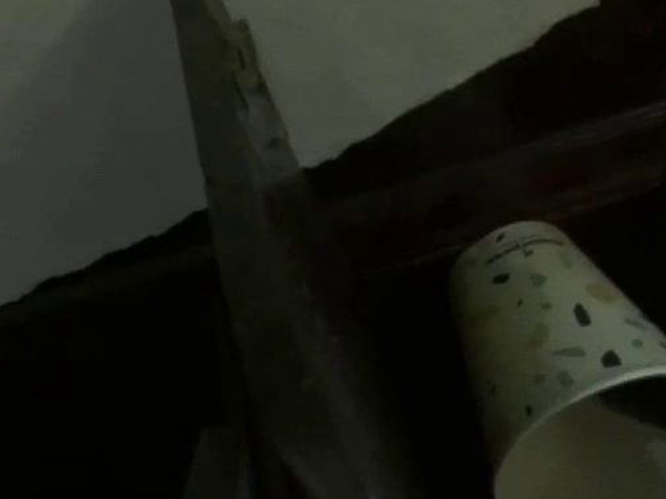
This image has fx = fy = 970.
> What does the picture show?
A dim view of a pale cup with a speckled pattern lying on its side near a long greyish piece, with a pale surface behind a dark, ragged edge.
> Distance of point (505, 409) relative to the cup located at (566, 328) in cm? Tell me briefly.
The distance separating the cup located at (566, 328) and point (505, 409) is roughly 4 centimetres.
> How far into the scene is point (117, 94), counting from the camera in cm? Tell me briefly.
Relative to the camera, point (117, 94) sits at a depth of 35 centimetres.
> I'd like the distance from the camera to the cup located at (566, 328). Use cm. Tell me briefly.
Relative to the camera, the cup located at (566, 328) sits at a depth of 34 centimetres.
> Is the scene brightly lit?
No, the scene is quite dark.
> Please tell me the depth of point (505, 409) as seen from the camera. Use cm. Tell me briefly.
From where the picture was taken, point (505, 409) is about 34 centimetres away.
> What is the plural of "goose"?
Geese
